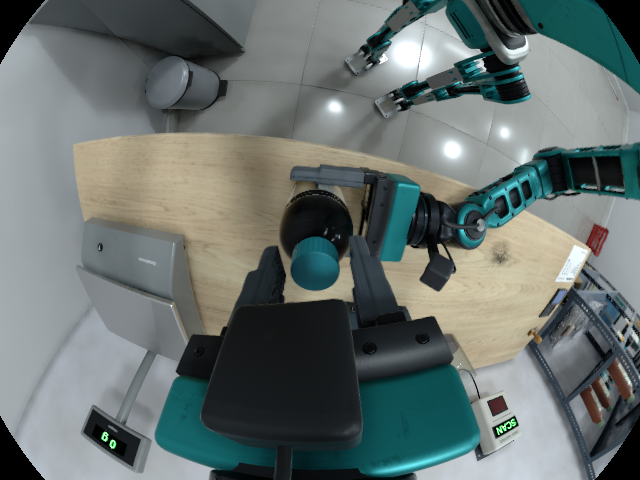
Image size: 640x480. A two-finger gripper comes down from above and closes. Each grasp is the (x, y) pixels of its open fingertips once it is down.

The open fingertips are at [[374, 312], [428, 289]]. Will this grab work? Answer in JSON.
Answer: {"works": false, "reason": "misses"}

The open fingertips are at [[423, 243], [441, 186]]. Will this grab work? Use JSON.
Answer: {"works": false, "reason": "misses"}

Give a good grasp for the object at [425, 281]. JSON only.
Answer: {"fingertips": [[407, 279], [453, 244]]}

